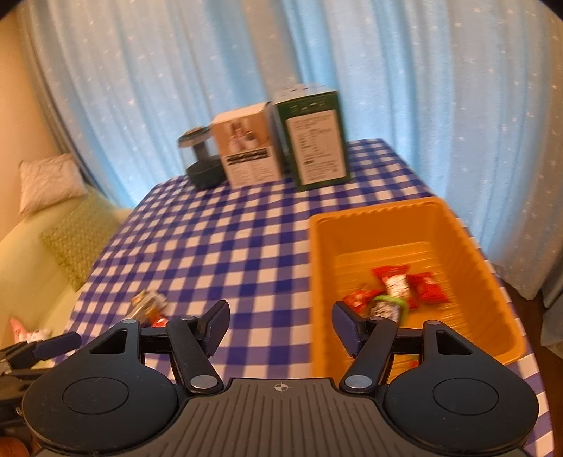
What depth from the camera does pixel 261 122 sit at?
0.56 metres

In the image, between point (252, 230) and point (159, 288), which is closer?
point (159, 288)

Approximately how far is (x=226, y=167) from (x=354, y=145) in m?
0.38

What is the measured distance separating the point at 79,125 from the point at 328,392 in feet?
5.43

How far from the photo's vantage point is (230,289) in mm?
410

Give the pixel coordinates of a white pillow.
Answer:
(48, 181)

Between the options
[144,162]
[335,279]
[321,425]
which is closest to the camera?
[321,425]

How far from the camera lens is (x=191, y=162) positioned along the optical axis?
0.69m

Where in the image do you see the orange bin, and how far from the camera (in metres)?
(468, 243), 0.273 metres

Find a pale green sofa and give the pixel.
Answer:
(40, 248)

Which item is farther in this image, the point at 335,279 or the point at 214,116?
the point at 214,116

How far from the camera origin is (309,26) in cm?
59.7

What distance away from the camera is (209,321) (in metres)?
0.10

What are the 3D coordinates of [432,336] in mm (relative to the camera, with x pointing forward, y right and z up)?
(72, 50, -31)

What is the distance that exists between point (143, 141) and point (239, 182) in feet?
2.31

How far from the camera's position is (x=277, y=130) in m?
0.64

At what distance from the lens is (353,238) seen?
39.1 cm

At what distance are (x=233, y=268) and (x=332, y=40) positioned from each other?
66.9 centimetres

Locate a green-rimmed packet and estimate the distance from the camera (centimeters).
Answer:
[387,306], 29.1 centimeters

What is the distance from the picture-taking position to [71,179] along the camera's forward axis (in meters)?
1.11

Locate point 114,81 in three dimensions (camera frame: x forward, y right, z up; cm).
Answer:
(82.1, -72.5, 71.2)
